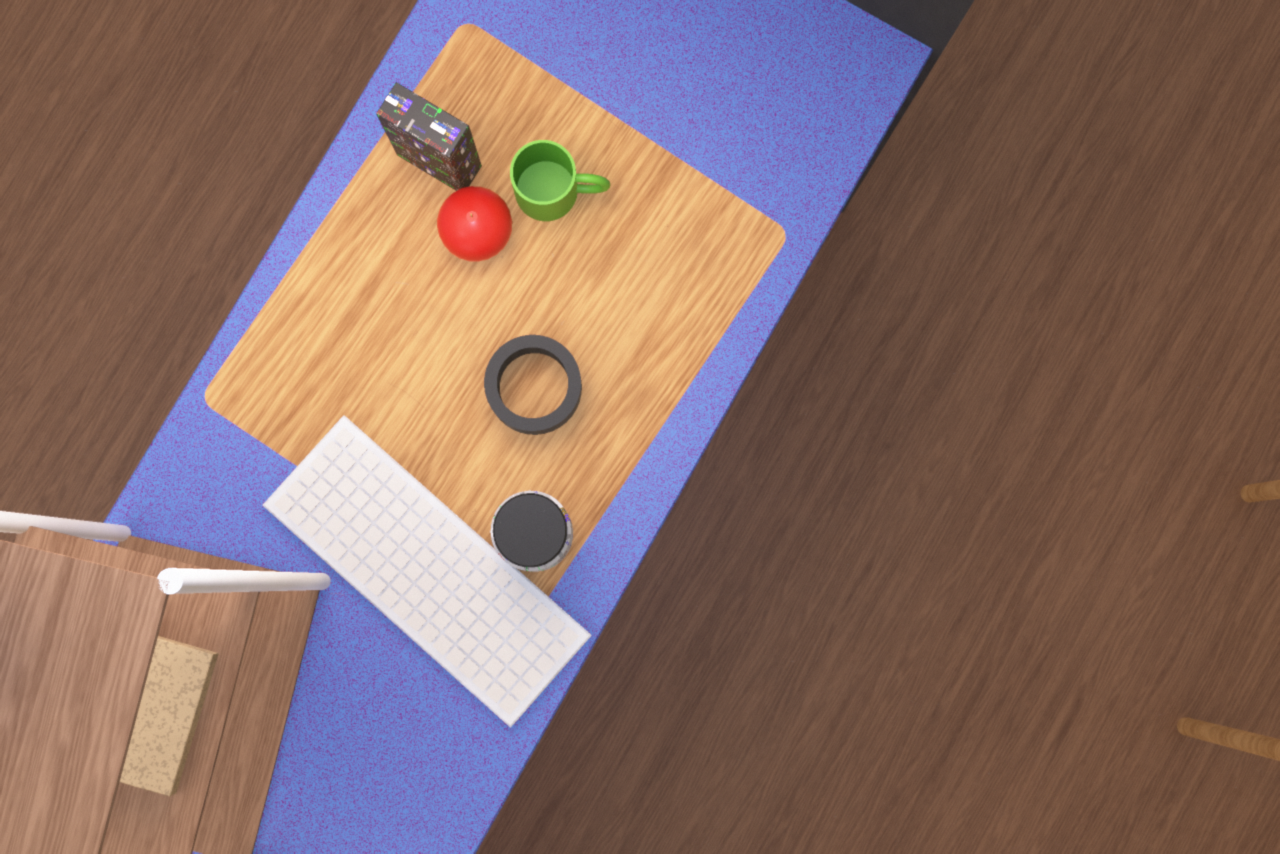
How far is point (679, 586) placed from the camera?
266.7 cm

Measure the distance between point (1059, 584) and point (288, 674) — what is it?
134.0 centimetres

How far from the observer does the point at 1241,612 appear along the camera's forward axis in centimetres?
267.6

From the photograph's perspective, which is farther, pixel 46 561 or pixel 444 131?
pixel 444 131

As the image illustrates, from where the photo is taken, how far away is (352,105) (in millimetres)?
2728

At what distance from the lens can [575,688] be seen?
2.650 m

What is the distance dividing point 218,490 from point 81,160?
1086 millimetres

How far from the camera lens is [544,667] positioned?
1.819m

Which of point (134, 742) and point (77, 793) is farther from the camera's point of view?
point (134, 742)

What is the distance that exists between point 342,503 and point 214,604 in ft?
1.082

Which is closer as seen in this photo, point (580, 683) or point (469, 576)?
point (469, 576)

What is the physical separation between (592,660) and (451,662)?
854 millimetres

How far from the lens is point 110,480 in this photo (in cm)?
266.9

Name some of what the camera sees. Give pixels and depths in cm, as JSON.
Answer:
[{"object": "mug", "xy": [549, 180], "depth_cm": 188.0}]

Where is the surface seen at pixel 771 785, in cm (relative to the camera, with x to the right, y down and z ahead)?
(20.4, 55.5, 264.1)

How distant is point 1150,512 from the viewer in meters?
2.688

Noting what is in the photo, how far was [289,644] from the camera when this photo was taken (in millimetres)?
1826

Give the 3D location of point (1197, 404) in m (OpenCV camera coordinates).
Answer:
(0.884, -0.036, 2.705)
